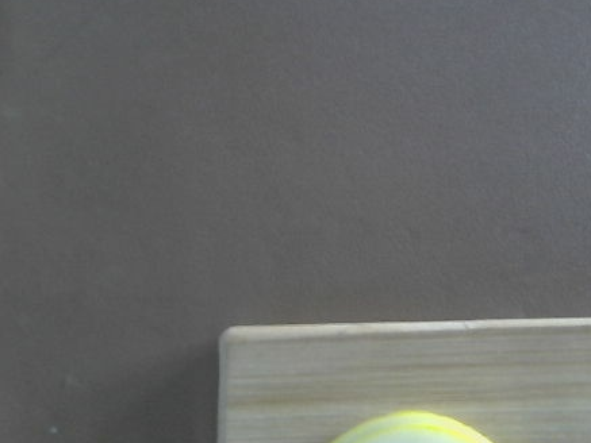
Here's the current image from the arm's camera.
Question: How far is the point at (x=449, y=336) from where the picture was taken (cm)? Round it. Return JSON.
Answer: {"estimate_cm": 16}

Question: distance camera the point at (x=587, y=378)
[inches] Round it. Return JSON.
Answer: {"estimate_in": 6}

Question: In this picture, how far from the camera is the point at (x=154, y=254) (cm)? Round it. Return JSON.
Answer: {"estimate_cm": 19}

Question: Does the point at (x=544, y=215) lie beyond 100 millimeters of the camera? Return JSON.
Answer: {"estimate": true}

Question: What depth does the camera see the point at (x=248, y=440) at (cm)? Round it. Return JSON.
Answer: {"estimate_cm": 16}

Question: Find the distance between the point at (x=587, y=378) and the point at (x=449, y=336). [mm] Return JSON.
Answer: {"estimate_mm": 36}

